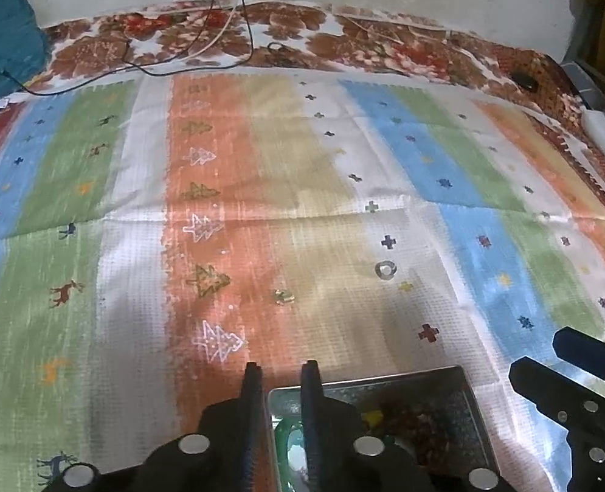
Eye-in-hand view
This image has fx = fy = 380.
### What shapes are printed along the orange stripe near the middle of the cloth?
Christmas trees

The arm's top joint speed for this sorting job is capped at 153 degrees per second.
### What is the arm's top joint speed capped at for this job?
The top joint speed is capped at 153 degrees per second.

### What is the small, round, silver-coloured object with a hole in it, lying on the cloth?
A metal ring or nut

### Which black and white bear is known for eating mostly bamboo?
The giant panda

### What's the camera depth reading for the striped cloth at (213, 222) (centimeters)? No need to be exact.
39 cm

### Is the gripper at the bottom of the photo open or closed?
The gripper is open, with a gap between its fingers.

